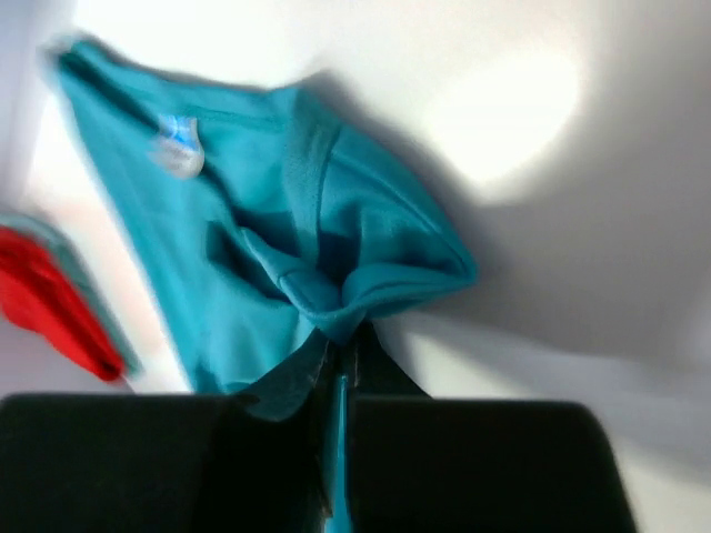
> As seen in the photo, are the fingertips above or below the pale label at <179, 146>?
Below
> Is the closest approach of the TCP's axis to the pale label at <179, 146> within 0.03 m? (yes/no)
No
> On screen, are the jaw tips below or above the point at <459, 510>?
Above
